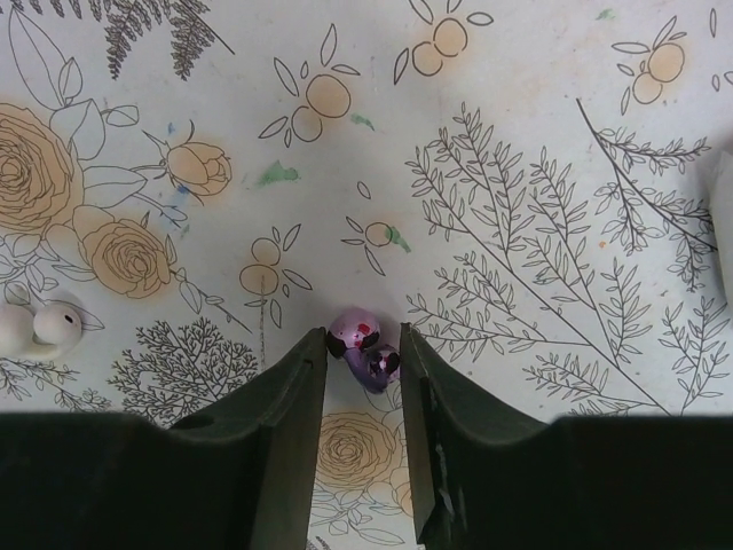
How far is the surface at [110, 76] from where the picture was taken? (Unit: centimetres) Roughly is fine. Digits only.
12
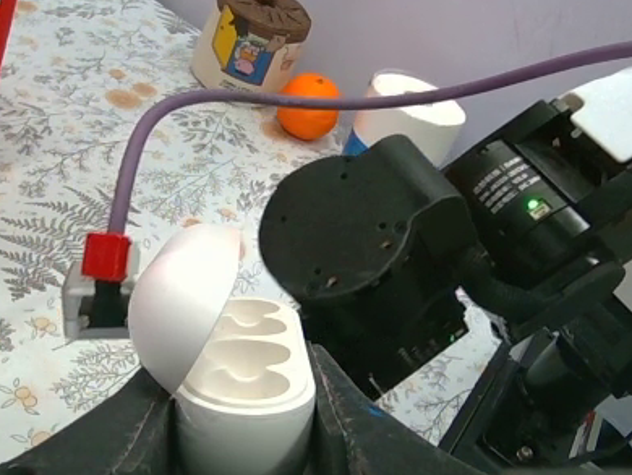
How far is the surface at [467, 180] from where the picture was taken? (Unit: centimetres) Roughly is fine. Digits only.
29
